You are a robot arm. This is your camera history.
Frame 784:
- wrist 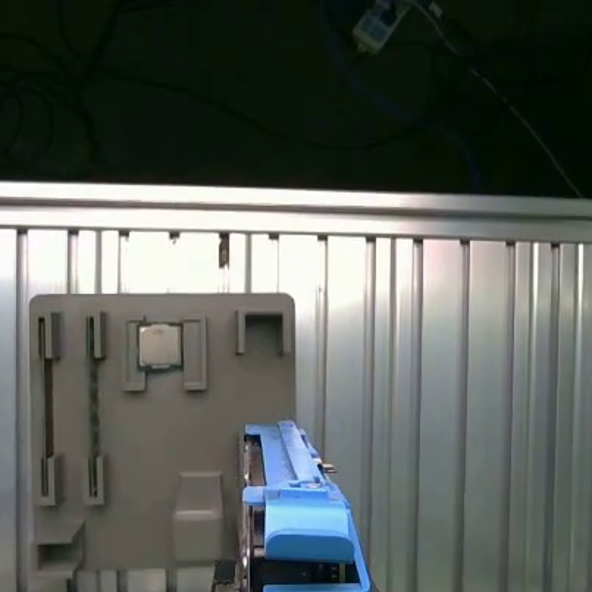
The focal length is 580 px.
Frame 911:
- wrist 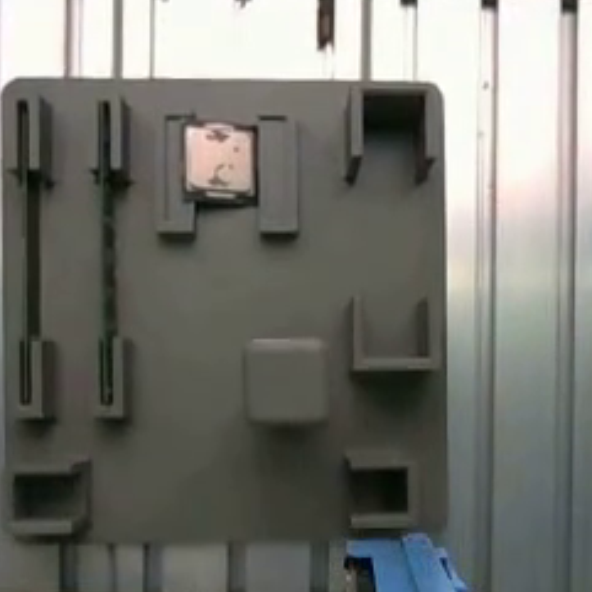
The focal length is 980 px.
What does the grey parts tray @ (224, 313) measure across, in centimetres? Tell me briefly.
Best guess: 19.9 centimeters.
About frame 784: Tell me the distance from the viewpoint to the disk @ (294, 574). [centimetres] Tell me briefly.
That's 11.7 centimeters.
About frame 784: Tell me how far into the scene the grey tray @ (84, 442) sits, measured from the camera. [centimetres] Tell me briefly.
Roughly 45.0 centimeters.
